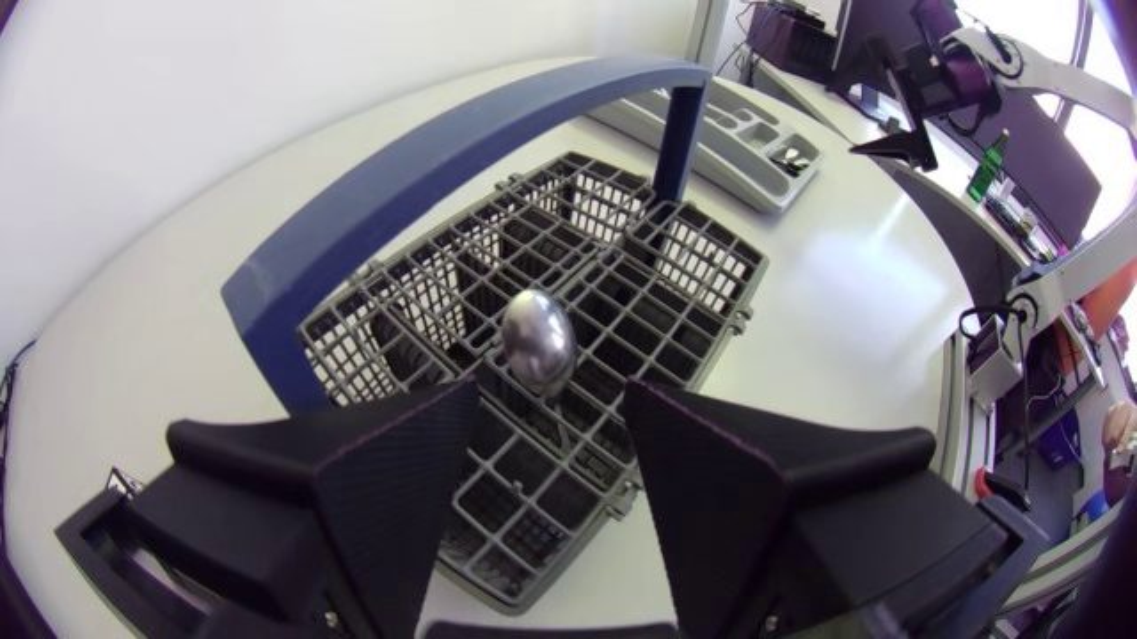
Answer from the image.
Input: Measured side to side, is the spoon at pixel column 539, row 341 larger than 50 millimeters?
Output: no
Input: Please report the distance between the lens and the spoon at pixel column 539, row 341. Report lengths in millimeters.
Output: 127 millimeters
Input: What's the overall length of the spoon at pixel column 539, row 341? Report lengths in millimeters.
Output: 39 millimeters
